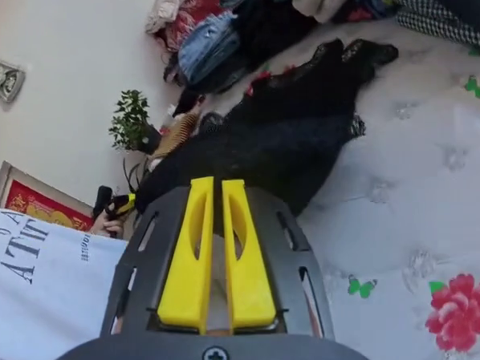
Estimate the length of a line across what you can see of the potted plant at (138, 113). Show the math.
Real span ≈ 41.0 cm
Endpoints: (132, 150), (142, 94)
Span in pixels = √((142 − 132)² + (150 − 94)²) = 57 px
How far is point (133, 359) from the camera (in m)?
0.044
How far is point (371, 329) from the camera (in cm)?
20.6
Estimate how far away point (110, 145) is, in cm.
190.7
